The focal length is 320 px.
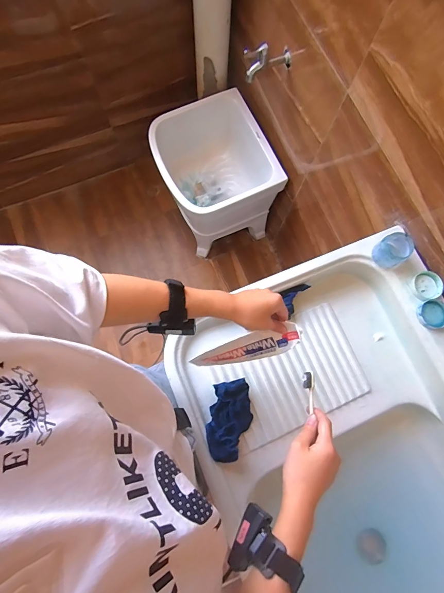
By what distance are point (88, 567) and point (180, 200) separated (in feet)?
3.255

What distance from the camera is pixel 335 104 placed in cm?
73.7

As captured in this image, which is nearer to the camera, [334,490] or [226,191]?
[334,490]

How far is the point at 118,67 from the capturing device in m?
1.131

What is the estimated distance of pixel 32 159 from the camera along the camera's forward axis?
1.300 meters

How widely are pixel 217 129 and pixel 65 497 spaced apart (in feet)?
4.073

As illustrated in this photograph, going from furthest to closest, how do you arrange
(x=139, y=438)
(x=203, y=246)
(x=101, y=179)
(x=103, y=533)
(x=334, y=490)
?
1. (x=101, y=179)
2. (x=203, y=246)
3. (x=334, y=490)
4. (x=139, y=438)
5. (x=103, y=533)

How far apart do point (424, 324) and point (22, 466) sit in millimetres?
677

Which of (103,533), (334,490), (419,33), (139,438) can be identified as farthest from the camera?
(334,490)

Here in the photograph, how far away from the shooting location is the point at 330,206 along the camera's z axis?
90.5cm

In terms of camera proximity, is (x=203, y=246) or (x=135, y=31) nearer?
(x=135, y=31)

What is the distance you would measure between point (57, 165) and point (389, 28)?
1.313 meters

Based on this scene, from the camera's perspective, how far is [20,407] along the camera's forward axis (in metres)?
0.186

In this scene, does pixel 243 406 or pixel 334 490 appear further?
pixel 334 490

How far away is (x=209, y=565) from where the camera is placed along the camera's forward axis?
0.912ft

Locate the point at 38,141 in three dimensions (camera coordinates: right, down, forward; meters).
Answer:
(-0.720, -0.610, 1.245)

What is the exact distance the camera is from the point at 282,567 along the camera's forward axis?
0.339 meters

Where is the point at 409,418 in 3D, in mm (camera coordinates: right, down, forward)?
(415, 270, 702)

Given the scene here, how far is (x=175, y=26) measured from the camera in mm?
1072

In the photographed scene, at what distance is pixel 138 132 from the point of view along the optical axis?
1428mm

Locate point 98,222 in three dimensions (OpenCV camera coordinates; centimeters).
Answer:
(-59.4, -35.5, 151.9)

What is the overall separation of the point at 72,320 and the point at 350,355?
1.840 ft

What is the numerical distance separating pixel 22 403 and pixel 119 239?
1.358 m
